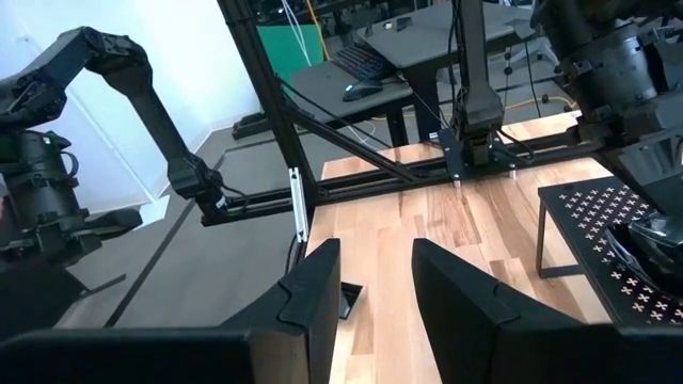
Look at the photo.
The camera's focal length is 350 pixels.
Question: Going by depth from the camera, is the surface at <140, 205> the nearer one relative to the surface at <239, 250>? Yes or no?
Answer: No.

Question: Not the pixel distance, the real one: how far is the surface at <525, 19> from the surface at <239, 250>?
Answer: That's roughly 1.8 m.

Question: Estimate the real-world distance between the surface at <140, 205> and the surface at <144, 139>.
Answer: About 0.6 m.

Question: Check whether the distance from the camera to the surface at <144, 139> exceeds 6.6 m. Yes or no?
Answer: No.

Question: What's the depth of the surface at <136, 164> in this frame?
Answer: Its depth is about 2.8 m.

